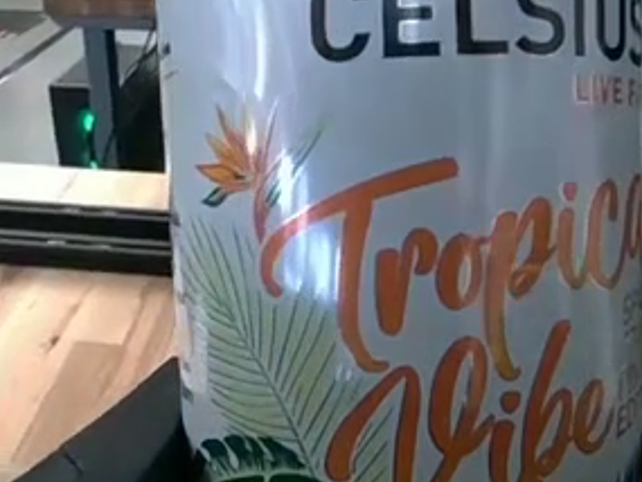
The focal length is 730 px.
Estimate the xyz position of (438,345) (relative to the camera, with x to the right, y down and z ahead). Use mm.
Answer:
(11, 10, 68)

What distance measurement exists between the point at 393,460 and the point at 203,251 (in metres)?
0.028

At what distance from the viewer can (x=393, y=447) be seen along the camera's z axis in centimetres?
6.8

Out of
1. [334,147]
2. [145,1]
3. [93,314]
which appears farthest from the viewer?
[145,1]

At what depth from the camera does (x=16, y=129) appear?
119.71 inches

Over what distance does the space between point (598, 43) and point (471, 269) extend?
0.025 m

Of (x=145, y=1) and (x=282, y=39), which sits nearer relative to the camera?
(x=282, y=39)

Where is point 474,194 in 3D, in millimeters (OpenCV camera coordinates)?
(14, -4, 67)

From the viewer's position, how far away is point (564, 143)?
6.9cm

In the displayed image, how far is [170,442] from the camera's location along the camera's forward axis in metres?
0.077

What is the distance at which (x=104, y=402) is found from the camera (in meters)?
0.454

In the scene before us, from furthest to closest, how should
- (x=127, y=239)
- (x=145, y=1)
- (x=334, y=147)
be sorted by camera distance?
(x=145, y=1) > (x=127, y=239) > (x=334, y=147)

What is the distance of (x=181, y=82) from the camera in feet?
0.251

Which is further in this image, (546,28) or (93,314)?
(93,314)

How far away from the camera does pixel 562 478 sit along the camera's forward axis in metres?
0.071

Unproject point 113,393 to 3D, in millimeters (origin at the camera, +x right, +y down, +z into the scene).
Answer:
(-133, 97, 461)

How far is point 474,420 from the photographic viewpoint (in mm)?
68

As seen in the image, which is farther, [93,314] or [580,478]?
[93,314]

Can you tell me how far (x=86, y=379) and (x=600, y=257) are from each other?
44.9 cm

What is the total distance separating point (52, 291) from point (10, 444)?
0.532 ft

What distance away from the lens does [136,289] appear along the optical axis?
0.565 m

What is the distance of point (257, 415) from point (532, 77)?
1.64 inches
